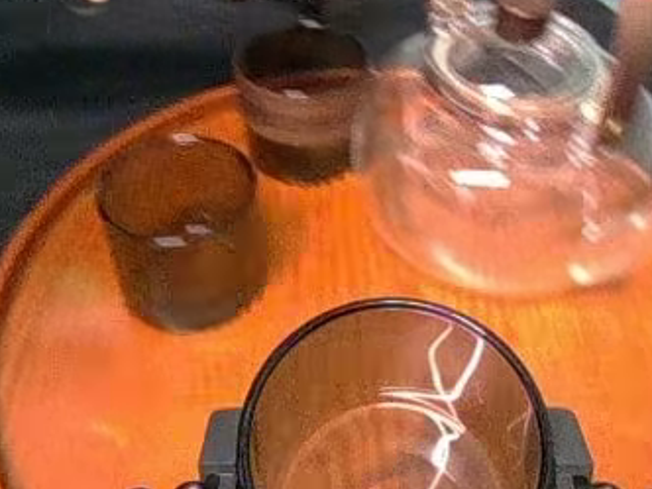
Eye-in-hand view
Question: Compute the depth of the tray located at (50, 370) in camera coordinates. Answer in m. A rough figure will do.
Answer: 0.33 meters

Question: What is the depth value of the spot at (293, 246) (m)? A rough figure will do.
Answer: 0.38 meters

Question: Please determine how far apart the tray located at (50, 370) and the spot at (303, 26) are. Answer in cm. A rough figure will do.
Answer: 22 centimeters

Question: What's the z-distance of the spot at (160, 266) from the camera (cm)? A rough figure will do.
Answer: 31 centimeters

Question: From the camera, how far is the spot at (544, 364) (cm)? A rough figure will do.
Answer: 33 centimeters

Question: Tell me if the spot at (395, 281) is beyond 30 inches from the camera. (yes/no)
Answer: no

